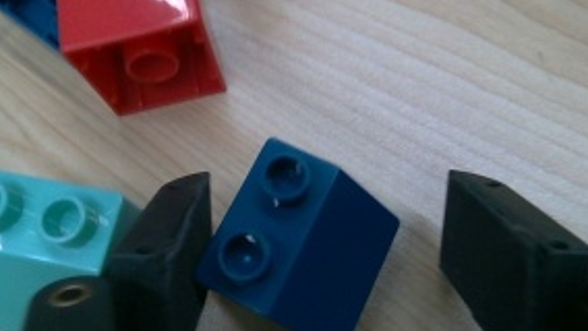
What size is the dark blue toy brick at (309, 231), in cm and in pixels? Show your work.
True size ≈ 3.2 cm
Edges: (267, 315), (341, 171)
Size in the image = sqrt((341 - 267)^2 + (315 - 171)^2) = 162 px
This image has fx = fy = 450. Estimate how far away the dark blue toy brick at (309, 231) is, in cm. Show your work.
Distance from the camera = focal length * true size / size in the image = 450 * 3.2 / 162 = 8.9 cm
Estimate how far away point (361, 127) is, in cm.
12.1
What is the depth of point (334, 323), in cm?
9.5
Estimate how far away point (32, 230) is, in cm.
8.6
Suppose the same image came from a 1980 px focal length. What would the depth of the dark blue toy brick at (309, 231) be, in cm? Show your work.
Distance from the camera = focal length * true size / size in the image = 1980 * 3.2 / 162 = 39.1 cm
